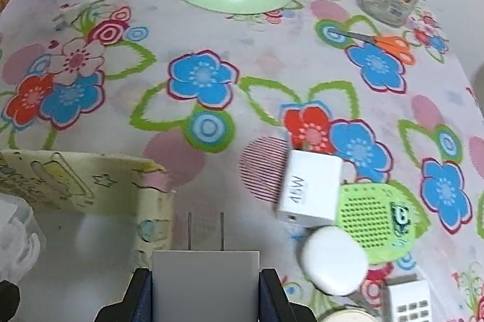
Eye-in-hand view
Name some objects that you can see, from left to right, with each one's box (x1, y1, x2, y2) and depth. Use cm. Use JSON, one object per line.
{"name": "white round container", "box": [300, 226, 370, 296], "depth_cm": 22.8}
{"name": "green plastic comb", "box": [336, 183, 416, 265], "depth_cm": 26.0}
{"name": "orange scissors", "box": [345, 32, 416, 66], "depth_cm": 35.4}

